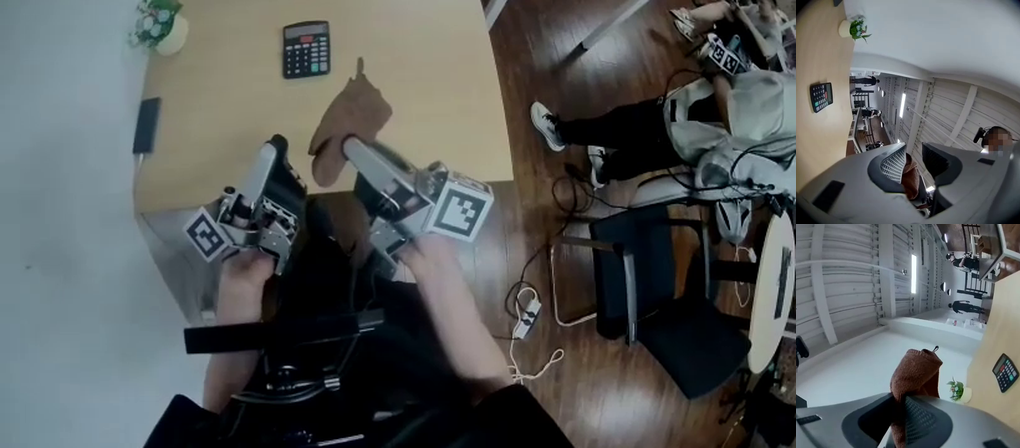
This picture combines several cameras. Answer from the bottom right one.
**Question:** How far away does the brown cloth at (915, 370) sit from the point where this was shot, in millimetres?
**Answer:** About 93 mm from the camera.

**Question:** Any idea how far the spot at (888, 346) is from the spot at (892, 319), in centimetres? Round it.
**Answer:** About 95 cm apart.

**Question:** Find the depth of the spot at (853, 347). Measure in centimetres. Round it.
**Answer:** About 137 cm.

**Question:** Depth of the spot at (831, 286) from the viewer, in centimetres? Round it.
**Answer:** 118 cm, roughly.

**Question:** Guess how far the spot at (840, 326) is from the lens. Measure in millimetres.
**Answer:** About 1511 mm from the camera.

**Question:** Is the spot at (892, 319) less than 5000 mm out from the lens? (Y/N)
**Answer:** Y

